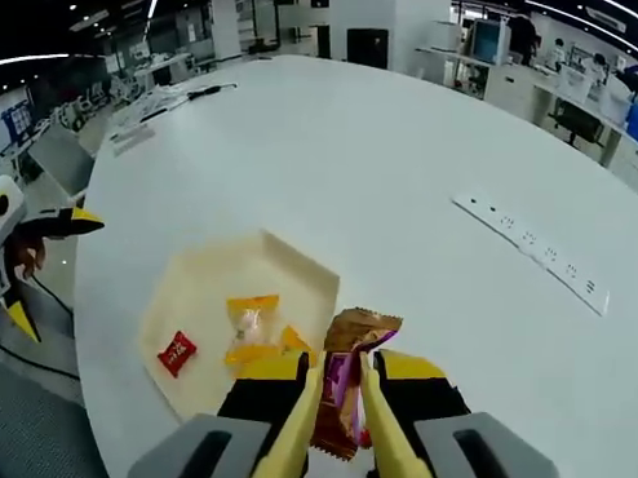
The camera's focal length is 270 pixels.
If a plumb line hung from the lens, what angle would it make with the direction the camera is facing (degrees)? roughly 43 degrees
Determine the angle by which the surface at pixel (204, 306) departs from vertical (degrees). roughly 89 degrees
